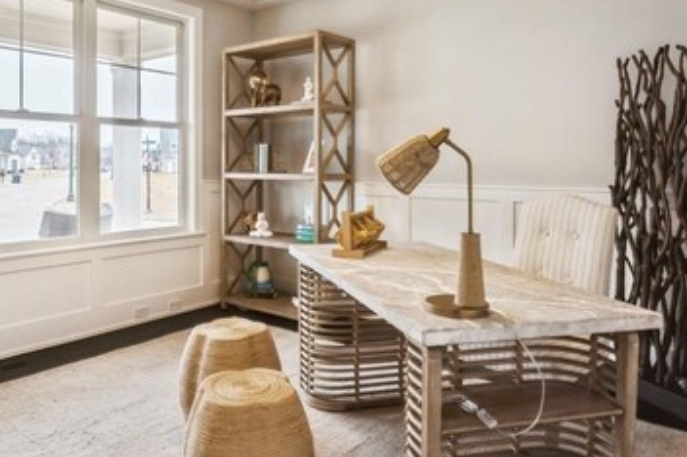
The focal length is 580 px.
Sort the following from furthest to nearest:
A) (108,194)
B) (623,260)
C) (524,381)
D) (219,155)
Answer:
(219,155), (108,194), (623,260), (524,381)

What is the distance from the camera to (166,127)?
4571 mm

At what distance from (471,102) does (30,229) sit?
313 centimetres

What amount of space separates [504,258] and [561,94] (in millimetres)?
1099

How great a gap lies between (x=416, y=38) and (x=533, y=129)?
1.10m

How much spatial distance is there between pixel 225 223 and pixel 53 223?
1.48 meters

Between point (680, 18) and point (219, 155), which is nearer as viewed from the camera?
point (680, 18)

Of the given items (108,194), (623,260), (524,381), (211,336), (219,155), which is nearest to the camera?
(524,381)

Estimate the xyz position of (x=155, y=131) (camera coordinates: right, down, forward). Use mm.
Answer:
(-1529, -784, 4507)

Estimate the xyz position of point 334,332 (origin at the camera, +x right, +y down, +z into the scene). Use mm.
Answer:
(-55, 504, 2932)

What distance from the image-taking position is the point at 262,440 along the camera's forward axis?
70.9 inches

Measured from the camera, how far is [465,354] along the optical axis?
89.7 inches

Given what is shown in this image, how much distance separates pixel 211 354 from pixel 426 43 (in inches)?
110

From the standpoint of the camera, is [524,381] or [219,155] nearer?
[524,381]

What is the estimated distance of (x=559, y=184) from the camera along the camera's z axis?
3.77 metres

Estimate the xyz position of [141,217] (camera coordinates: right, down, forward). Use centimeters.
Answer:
(-160, -9, 445)

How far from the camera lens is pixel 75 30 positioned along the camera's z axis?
3.83m

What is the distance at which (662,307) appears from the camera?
3154 mm

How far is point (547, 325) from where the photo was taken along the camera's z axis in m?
1.72

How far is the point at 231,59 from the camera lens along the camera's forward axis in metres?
4.86

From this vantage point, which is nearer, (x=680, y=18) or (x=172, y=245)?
(x=680, y=18)

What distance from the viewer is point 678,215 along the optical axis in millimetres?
3031

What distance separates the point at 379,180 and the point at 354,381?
1.91m
